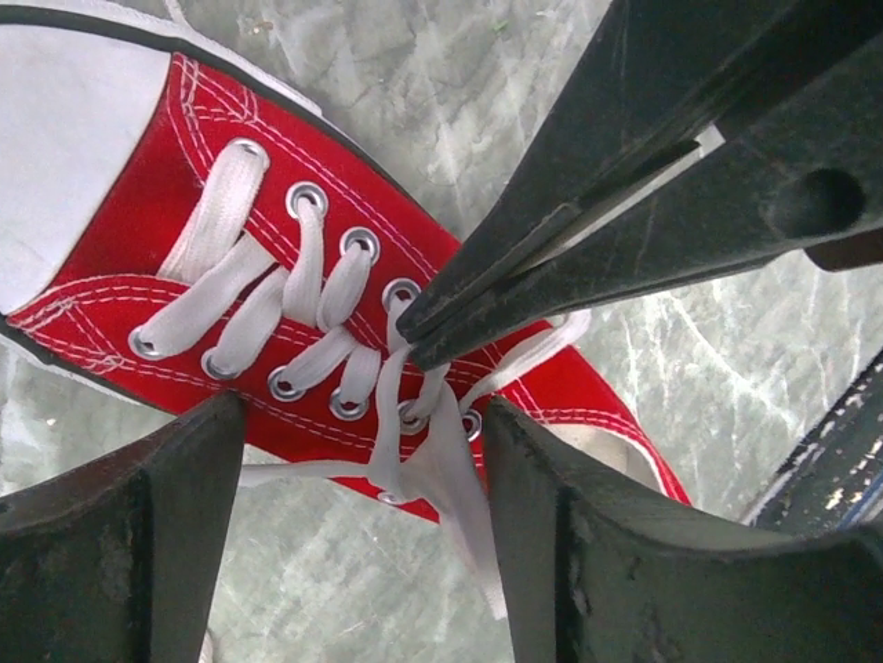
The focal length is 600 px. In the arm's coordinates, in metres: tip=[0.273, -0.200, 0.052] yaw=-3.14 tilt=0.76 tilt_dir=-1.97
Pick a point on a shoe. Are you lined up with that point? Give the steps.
Shoe: at (109, 187)
Spot straight below the gripper: (361, 405)
Offset right in the picture ≈ -0.054 m
Offset up in the picture ≈ 0.051 m
Picture right, in the arm's axes = (cos(yaw), sin(yaw)) = (cos(-3.14), sin(-3.14)) = (-1.000, -0.002)
Picture up, in the arm's axes = (-sin(yaw), cos(yaw)) = (0.002, -1.000)
Move = offset right * picture right + offset up * picture up = -0.054 * (-1.000, -0.002) + 0.051 * (0.002, -1.000) = (0.054, -0.051) m
Target = tip + move = (0.273, -0.200) + (0.054, -0.051) = (0.327, -0.251) m
Distance to move = sqrt(0.054^2 + (-0.051)^2) = 0.074 m
Lined up (within 0.02 m)? 0.074 >= 0.02, so no
